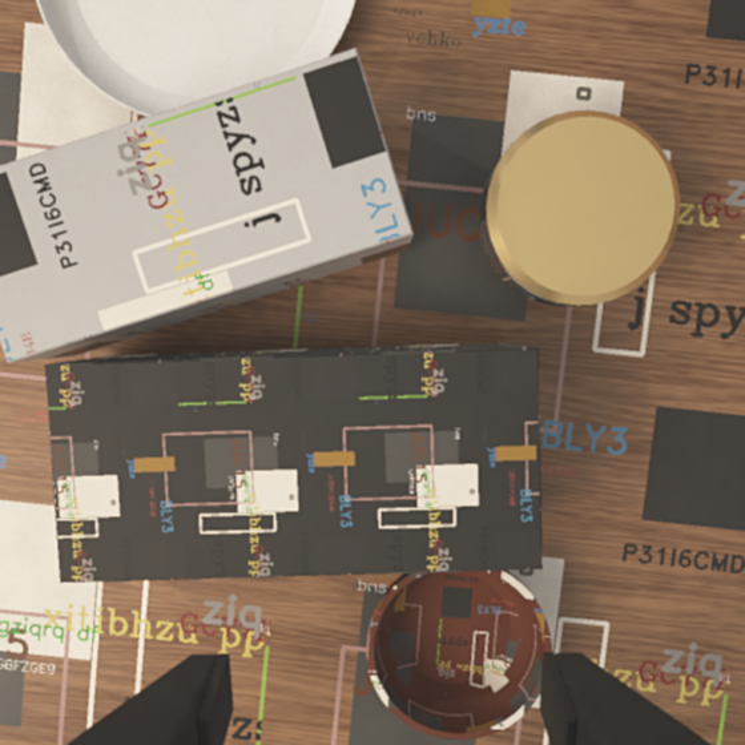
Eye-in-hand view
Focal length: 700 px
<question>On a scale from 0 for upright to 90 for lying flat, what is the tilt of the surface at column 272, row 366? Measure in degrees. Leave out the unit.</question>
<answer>90</answer>
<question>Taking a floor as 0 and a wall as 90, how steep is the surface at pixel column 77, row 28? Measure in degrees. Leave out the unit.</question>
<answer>19</answer>
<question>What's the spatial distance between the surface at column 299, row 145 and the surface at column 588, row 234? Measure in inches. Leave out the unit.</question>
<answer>5</answer>
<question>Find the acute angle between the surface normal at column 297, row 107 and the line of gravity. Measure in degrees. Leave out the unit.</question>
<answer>0</answer>
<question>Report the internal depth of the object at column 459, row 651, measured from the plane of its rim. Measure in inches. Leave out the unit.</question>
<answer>1</answer>
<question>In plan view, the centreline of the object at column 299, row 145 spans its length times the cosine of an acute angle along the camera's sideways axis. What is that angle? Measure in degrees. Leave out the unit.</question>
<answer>17</answer>
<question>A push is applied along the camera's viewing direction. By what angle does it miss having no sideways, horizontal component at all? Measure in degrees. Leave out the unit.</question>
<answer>4</answer>
